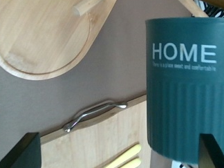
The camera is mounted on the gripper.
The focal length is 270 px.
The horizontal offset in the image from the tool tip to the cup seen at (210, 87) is 5.8 centimeters to the right.
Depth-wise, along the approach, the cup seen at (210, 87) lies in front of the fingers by 1.0 centimeters.
